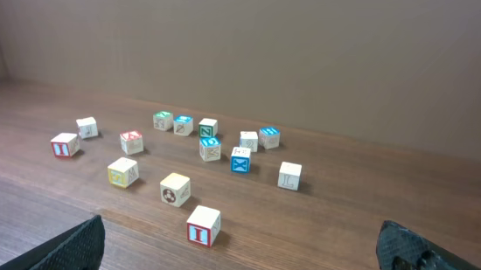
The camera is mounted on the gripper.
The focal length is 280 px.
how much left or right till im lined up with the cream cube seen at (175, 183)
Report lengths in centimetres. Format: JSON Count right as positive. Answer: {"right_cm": -8.9}
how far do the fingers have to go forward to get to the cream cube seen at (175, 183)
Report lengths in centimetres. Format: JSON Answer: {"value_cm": 24.1}
